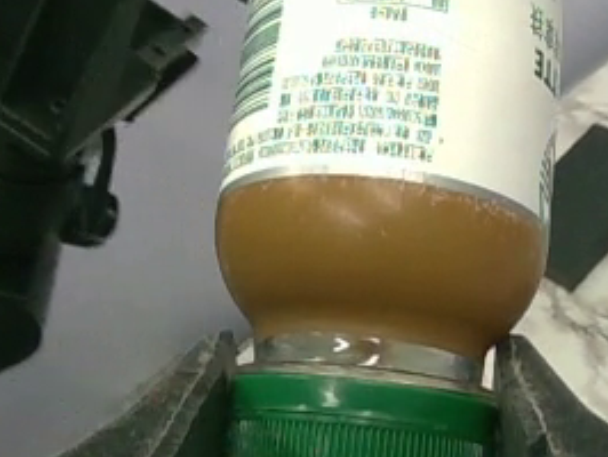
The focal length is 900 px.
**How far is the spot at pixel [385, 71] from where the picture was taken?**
Its depth is about 128 millimetres.

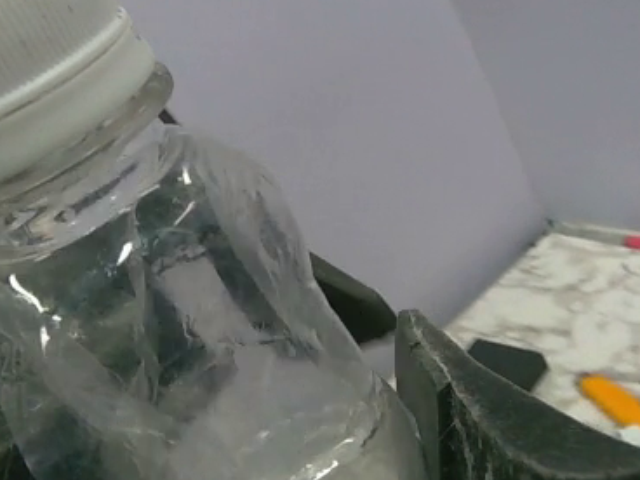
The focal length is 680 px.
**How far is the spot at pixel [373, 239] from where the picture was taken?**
Its depth is about 924 millimetres.

